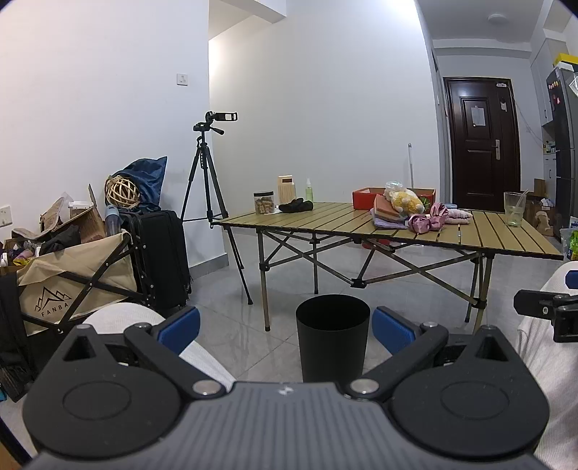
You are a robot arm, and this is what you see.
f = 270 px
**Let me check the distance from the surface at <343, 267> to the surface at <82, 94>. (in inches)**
Somewhere around 77.7 inches.

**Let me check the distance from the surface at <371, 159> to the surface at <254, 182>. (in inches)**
Somewhere around 55.6 inches.

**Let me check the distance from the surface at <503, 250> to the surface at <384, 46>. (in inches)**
Somewhere around 85.2 inches.

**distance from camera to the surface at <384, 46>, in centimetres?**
Depth: 176.5 centimetres.

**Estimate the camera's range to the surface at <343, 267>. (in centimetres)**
It's 180.0 centimetres away.

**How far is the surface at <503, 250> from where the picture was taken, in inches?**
About 18.9 inches.

